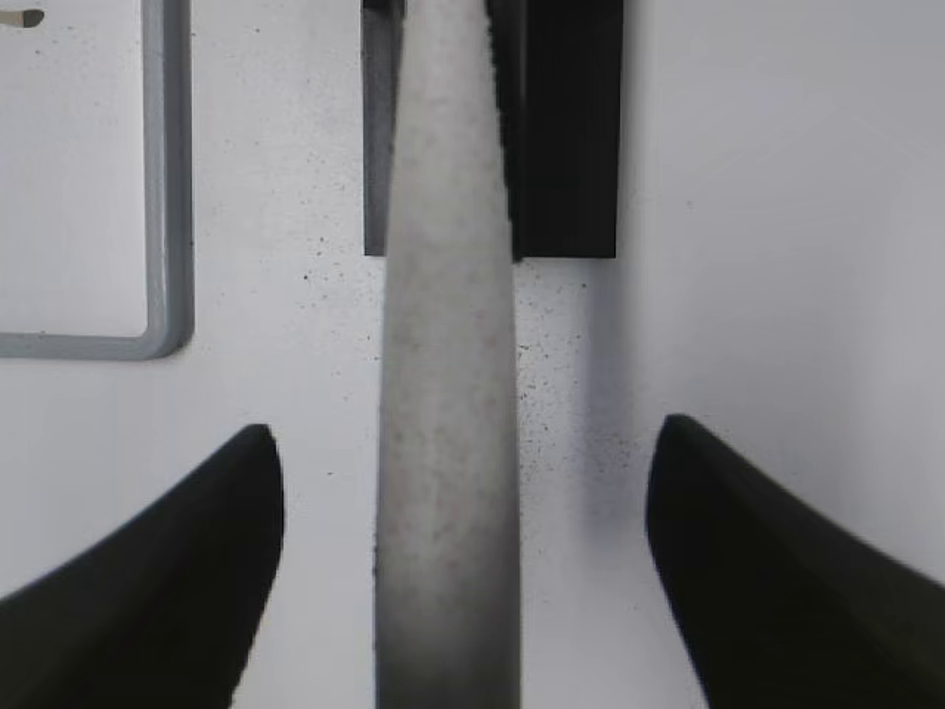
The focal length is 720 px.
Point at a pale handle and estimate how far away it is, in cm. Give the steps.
Pixel: (445, 443)
Endpoints: (383, 354), (514, 354)
Size in the image = 514 - 383 = 131 px
Actual size ≈ 1.7 cm
Distance from the camera = focal length × actual size / size in the image = 720 × 1.7 / 131 = 9.3 cm
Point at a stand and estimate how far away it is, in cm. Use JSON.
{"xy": [569, 132], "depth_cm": 21.6}
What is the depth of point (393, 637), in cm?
9.1
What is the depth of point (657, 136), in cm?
21.9
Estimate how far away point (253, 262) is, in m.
0.230
